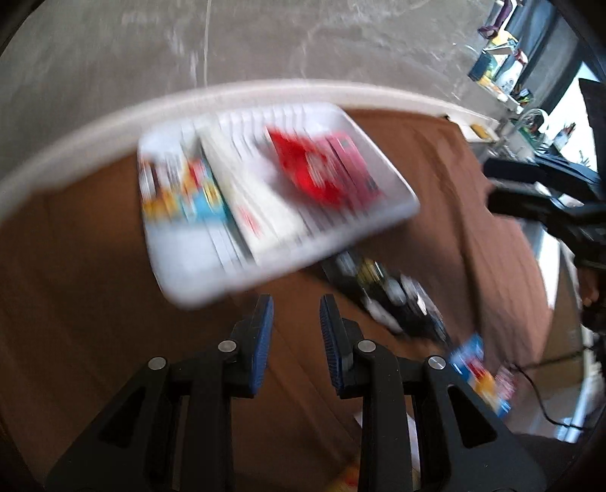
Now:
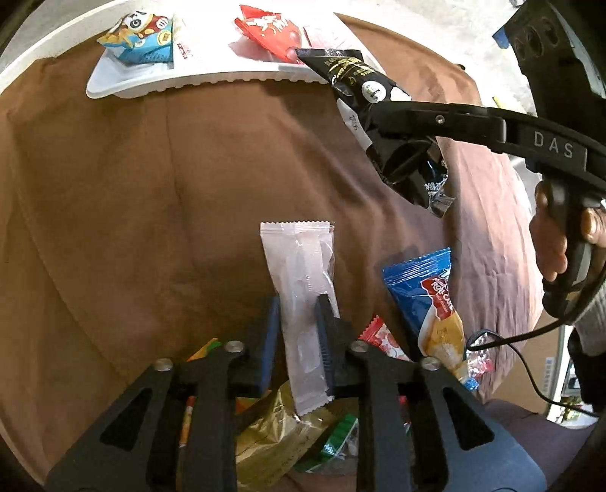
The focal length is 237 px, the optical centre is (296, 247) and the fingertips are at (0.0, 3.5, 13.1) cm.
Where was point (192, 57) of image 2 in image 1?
[263, 234]
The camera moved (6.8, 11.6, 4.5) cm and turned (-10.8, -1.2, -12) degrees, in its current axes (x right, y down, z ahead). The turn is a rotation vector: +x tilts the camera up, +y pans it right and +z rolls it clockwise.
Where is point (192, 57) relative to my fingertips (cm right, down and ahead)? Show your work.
In image 1: (263, 234)
Lens distortion: too large to triangulate
Depth by eye: about 15.8 cm
Right of the camera: about -10.1 cm
Down from the camera: about -18.5 cm
Offset = (right, down, depth) - fingertips = (-10.1, -18.5, 15.8) - (0.0, 3.5, 13.1) = (-10.1, -22.0, 2.7) cm
Would closing now pinch that exact spot? no
